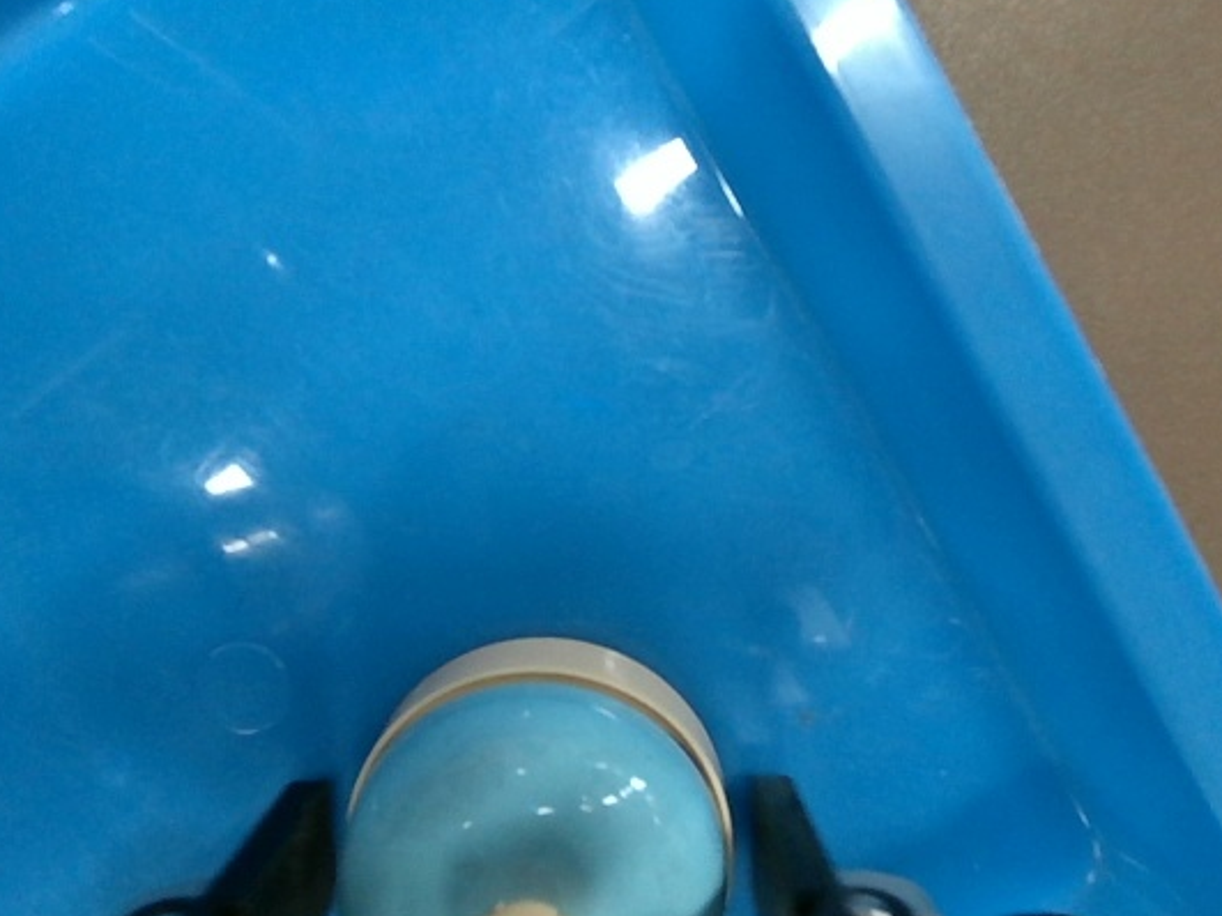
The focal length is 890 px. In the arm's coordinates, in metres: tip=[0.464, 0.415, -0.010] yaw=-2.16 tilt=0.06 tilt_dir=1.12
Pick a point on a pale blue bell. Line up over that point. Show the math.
Pale blue bell: at (535, 850)
Spot straight below the gripper: (540, 808)
Offset right in the image ≈ 0.004 m
Offset up in the image ≈ 0.014 m (measured in the arm's xy plane; from this camera angle, the point appears below the landing spot)
Image right, in the arm's axes = (cos(yaw), sin(yaw)) = (cos(-2.16), sin(-2.16)) = (-0.556, -0.831)
Image up, in the arm's axes = (-sin(yaw), cos(yaw)) = (0.831, -0.556)
Move = offset right × image right + offset up × image up = 0.004 × (-0.556, -0.831) + 0.014 × (0.831, -0.556) = (0.009, -0.011) m
Goal = tip + move = (0.464, 0.415) + (0.009, -0.011) = (0.473, 0.404) m
Length of the move = √(0.009² + (-0.011)²) = 0.014 m
Already lined up (within 0.02 m)? 0.014 < 0.02, so yes
